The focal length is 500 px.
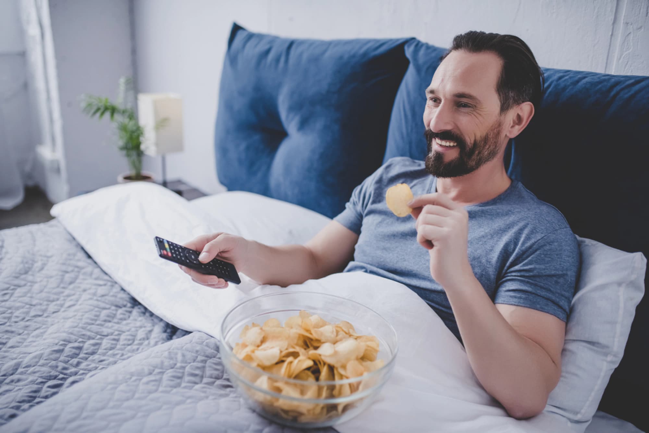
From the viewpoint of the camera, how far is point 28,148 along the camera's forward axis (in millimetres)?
3113

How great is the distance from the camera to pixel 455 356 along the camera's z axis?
2.80 ft

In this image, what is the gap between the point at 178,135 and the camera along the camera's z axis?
221cm

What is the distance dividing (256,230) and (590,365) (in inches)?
33.0

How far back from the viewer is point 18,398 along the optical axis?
776mm

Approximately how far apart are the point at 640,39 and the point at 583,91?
0.22 m

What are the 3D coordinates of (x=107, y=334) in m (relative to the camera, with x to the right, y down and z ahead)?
(-0.43, 0.23, 0.98)

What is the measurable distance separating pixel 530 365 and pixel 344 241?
58cm

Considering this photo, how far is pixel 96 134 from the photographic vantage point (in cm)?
284

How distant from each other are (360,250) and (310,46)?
692 mm

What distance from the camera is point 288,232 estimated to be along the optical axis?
1.37 m

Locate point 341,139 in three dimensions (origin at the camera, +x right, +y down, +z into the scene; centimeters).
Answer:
(5, -21, 139)

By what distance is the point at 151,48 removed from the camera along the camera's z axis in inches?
109

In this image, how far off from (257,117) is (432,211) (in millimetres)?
1040

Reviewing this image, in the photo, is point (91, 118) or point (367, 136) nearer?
point (367, 136)

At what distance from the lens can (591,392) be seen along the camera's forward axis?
0.85 meters

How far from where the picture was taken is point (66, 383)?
32.6 inches

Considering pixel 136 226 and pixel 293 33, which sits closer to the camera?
pixel 136 226

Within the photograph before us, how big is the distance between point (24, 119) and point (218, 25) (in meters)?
1.56

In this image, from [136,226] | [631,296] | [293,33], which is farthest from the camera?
[293,33]

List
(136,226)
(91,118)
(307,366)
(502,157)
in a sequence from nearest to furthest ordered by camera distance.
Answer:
1. (307,366)
2. (502,157)
3. (136,226)
4. (91,118)

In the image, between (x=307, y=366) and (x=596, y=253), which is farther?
(x=596, y=253)

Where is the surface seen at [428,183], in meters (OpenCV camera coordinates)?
(0.24, -0.08, 1.17)
